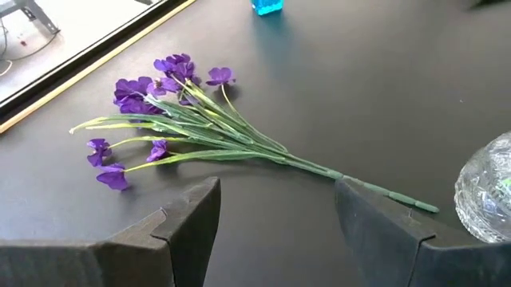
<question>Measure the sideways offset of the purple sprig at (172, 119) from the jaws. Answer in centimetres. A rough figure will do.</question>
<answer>10 centimetres left.</answer>
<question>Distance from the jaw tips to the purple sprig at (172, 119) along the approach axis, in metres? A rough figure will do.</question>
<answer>0.18 metres.</answer>
